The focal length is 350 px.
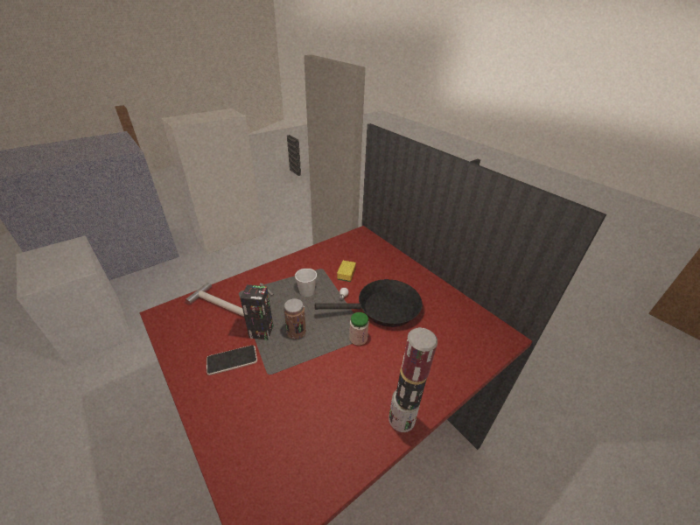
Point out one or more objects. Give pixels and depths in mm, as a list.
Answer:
- box (257, 311): 1114 mm
- can (419, 354): 754 mm
- cup (306, 276): 1393 mm
- sponge (346, 270): 1452 mm

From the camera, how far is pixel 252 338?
119.9cm

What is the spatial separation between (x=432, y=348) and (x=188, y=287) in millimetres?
2319

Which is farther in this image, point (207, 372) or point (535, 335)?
point (535, 335)

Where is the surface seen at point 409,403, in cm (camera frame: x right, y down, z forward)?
(14.8, 35.5, 87.0)

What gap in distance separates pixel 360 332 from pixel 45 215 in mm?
2293

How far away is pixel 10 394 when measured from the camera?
6.192 ft

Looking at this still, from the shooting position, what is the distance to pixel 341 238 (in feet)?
5.619

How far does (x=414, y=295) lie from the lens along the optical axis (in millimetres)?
1353

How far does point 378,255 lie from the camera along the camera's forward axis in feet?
5.264

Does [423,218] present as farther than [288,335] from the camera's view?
Yes

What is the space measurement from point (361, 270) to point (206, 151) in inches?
66.92

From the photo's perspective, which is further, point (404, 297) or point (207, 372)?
point (404, 297)

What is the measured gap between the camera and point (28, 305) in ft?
5.754

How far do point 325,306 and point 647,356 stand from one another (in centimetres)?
223.7

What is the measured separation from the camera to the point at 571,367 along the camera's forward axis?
2.120 m

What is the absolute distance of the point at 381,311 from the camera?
1.314 metres

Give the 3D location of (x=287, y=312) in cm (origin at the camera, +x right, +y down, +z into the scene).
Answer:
(-20.4, 16.4, 112.9)
